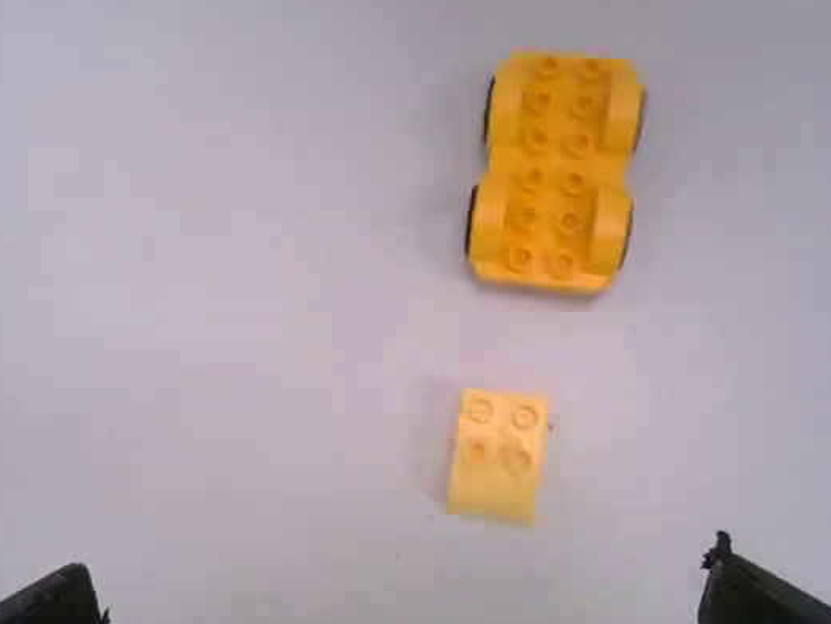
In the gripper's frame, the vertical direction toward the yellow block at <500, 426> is down.
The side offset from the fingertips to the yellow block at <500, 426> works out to 3.7cm to the right.
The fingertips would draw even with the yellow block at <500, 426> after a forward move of 12.3cm.
